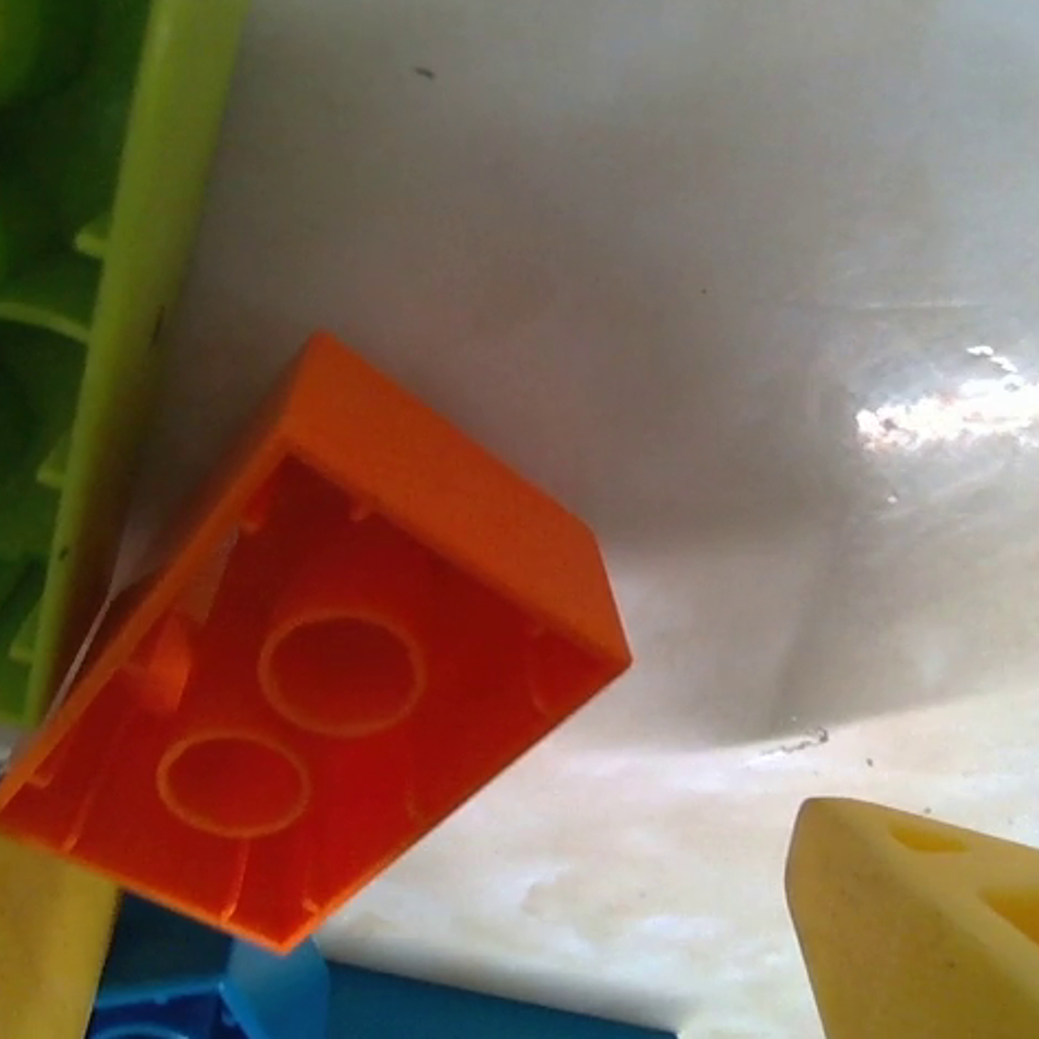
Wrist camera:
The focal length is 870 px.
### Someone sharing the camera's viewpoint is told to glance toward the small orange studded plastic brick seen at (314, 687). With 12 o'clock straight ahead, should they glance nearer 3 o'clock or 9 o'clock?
9 o'clock

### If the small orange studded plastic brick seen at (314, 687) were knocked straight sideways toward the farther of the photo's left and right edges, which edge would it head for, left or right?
right

